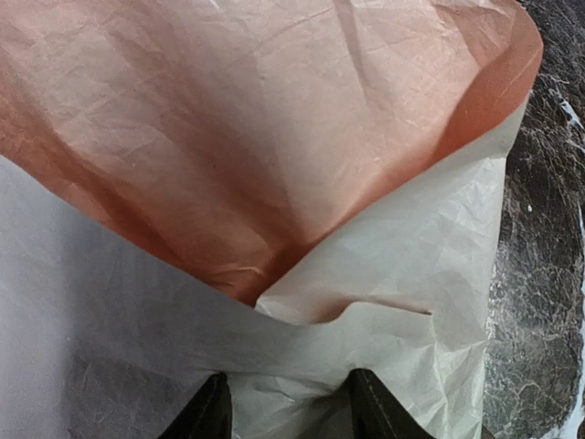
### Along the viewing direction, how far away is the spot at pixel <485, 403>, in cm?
around 8.6 cm

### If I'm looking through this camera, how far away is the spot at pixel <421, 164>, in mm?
around 115 mm

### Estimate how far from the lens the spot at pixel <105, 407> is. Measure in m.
around 0.096 m

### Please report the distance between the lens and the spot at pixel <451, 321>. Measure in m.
around 0.095 m

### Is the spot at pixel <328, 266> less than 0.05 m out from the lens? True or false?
false

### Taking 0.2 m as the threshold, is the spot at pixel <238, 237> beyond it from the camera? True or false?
false

